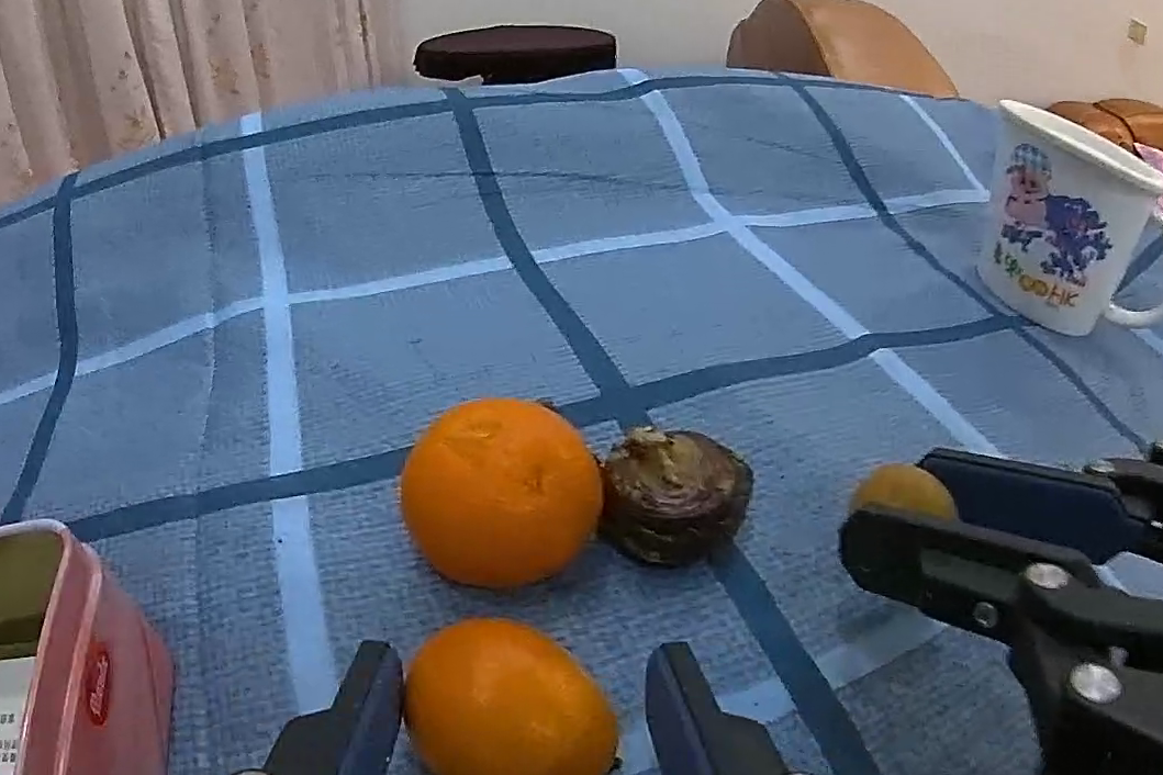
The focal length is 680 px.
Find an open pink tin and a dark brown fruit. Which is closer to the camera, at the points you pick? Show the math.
Open pink tin: pixel (101, 685), depth: about 11.1 cm
Dark brown fruit: pixel (674, 492), depth: about 15.7 cm
Depths: 11.1 < 15.7
Closer to the camera: open pink tin
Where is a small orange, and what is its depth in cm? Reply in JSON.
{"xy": [509, 709], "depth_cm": 9.8}
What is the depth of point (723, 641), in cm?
15.0
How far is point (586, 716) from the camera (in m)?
0.101
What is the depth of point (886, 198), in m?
0.317
